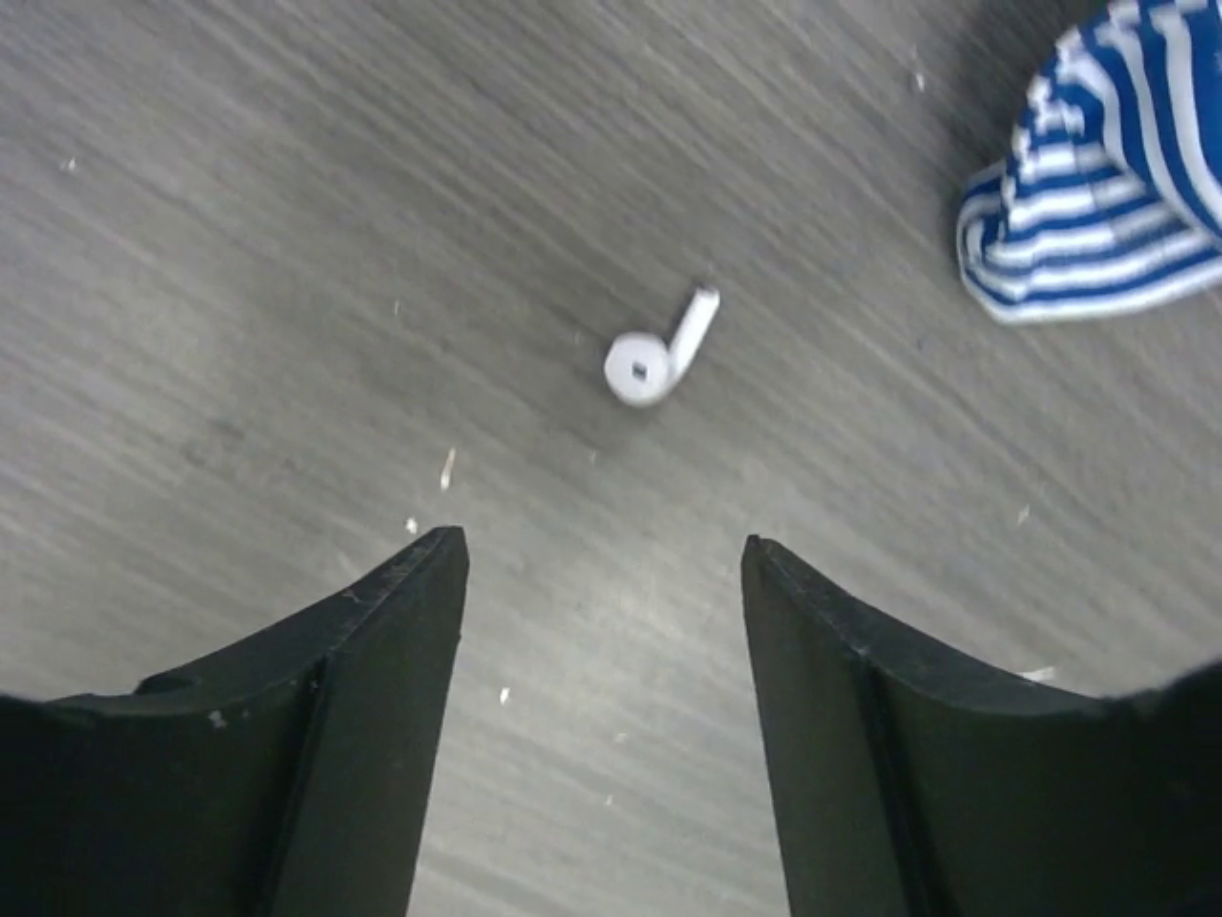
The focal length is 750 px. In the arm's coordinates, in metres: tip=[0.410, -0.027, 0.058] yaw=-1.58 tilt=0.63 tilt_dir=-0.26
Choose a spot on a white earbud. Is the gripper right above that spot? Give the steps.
White earbud: at (642, 367)
Spot straight below the gripper: (572, 484)
Gap right in the image ≈ 0.017 m
Gap up in the image ≈ 0.030 m
Image right, in the arm's axes = (cos(yaw), sin(yaw)) = (cos(-1.58), sin(-1.58)) = (-0.009, -1.000)
Image up, in the arm's axes = (-sin(yaw), cos(yaw)) = (1.000, -0.009)
Move = gap right × image right + gap up × image up = 0.017 × (-0.009, -1.000) + 0.030 × (1.000, -0.009) = (0.030, -0.017) m
Goal = tip + move = (0.410, -0.027) + (0.030, -0.017) = (0.440, -0.044) m
Distance to move = √(0.030² + (-0.017)²) = 0.034 m
Lined up (within 0.02 m)? 0.034 ≥ 0.02, so no
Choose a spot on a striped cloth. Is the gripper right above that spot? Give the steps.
Striped cloth: at (1096, 220)
Spot straight below the gripper: (572, 484)
Gap right in the image ≈ 0.116 m
Gap up in the image ≈ 0.065 m
Image right, in the arm's axes = (cos(yaw), sin(yaw)) = (cos(-1.58), sin(-1.58)) = (-0.009, -1.000)
Image up, in the arm's axes = (-sin(yaw), cos(yaw)) = (1.000, -0.009)
Move = gap right × image right + gap up × image up = 0.116 × (-0.009, -1.000) + 0.065 × (1.000, -0.009) = (0.064, -0.117) m
Goal = tip + move = (0.410, -0.027) + (0.064, -0.117) = (0.474, -0.144) m
Distance to move = √(0.064² + (-0.117)²) = 0.133 m
Lined up (within 0.02 m)? 0.133 ≥ 0.02, so no
